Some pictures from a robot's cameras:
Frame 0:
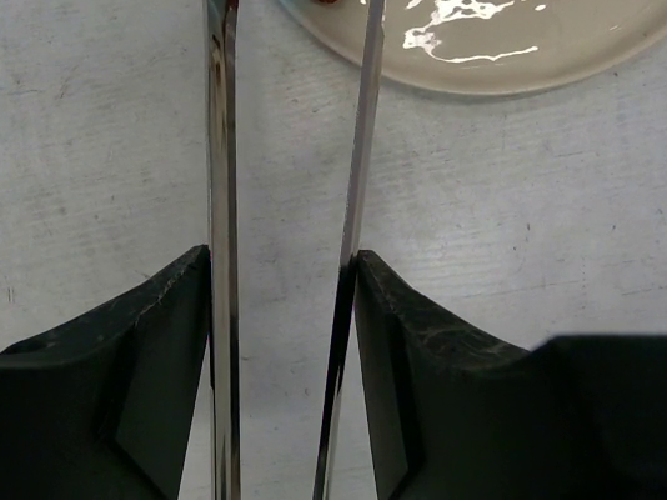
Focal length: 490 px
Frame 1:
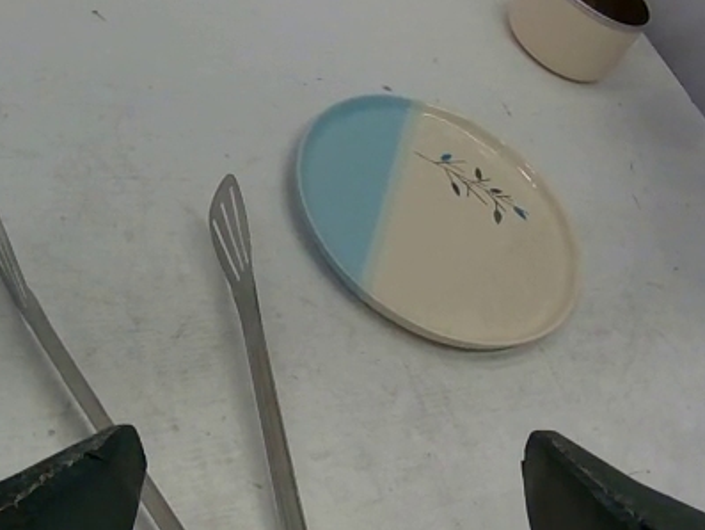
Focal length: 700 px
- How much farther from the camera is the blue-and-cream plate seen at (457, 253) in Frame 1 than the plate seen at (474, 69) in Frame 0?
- 10.3 inches
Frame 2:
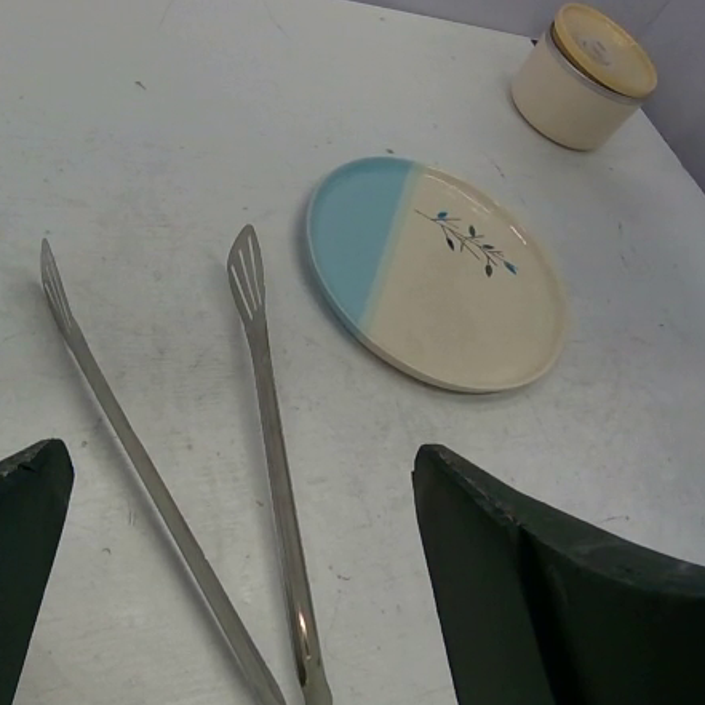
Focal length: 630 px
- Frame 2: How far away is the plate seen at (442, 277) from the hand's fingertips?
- 13.5 inches
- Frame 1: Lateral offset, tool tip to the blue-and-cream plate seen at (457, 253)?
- right by 2.8 inches
